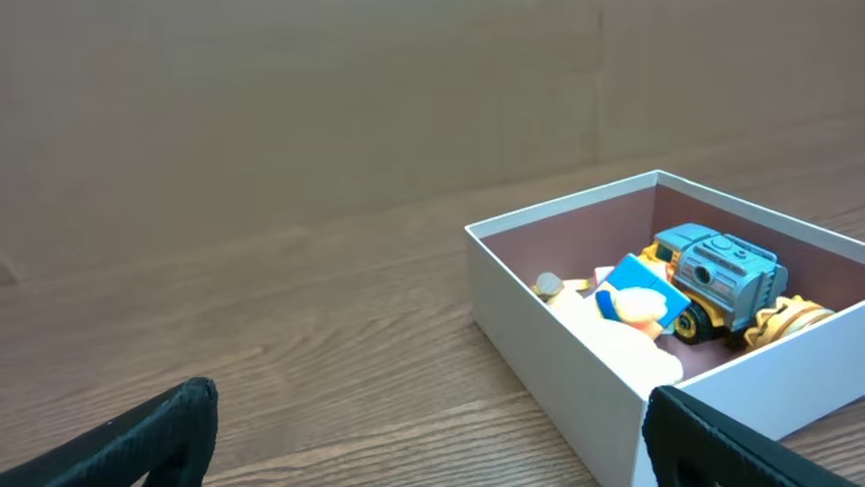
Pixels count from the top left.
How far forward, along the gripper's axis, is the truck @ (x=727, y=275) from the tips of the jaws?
roughly 17.6 centimetres
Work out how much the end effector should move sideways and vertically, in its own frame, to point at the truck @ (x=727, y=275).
right by 19.1 centimetres; down by 7.1 centimetres
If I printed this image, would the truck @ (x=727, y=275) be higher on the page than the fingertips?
yes
